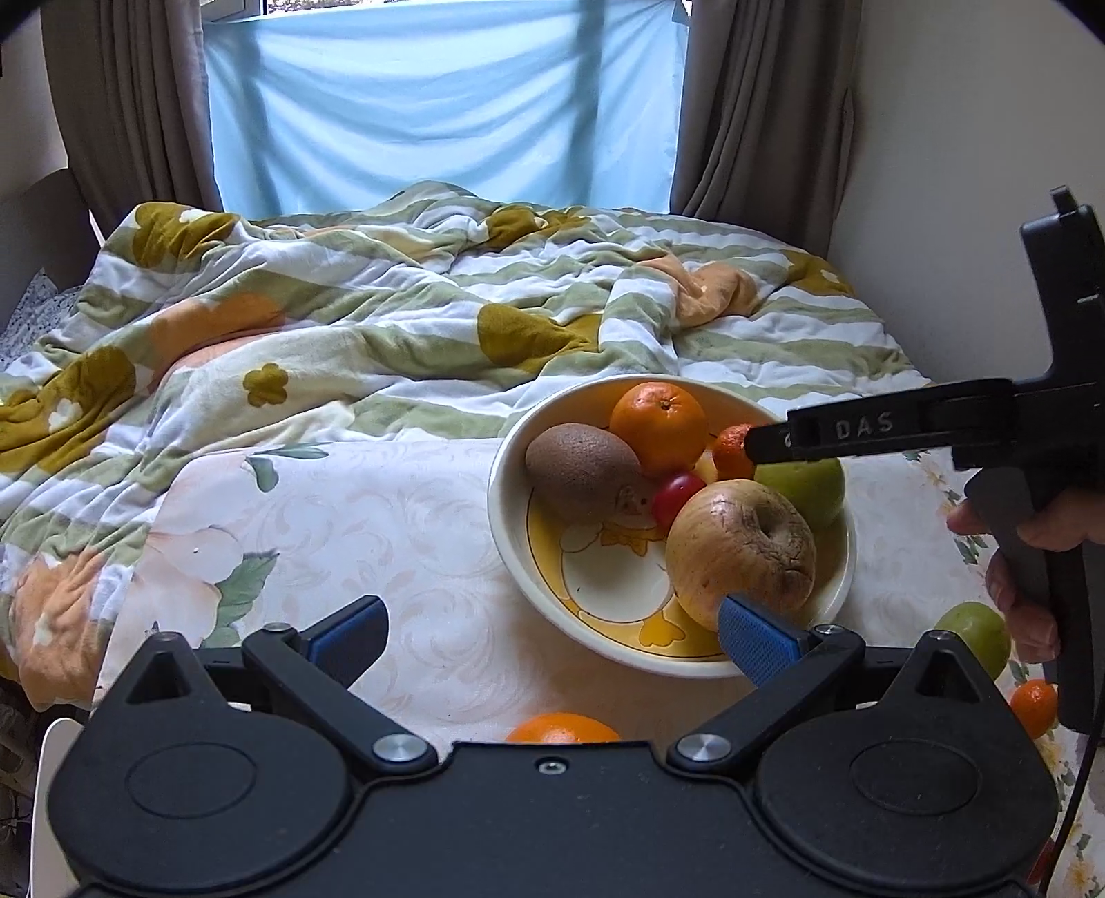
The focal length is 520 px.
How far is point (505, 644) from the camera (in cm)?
23.3
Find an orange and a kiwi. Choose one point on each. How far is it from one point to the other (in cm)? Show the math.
Orange: at (661, 422), depth ≈ 27.2 cm
Kiwi: at (585, 472), depth ≈ 25.3 cm
Difference in the image plane ≈ 5.1 cm
Depth difference = 27.2 − 25.3 = 1.9 cm
Total distance = √(difference in the image plane² + depth difference²) = √(5.1² + 1.9²) = 5.4 cm
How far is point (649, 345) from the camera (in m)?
0.631
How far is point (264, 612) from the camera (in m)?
0.233
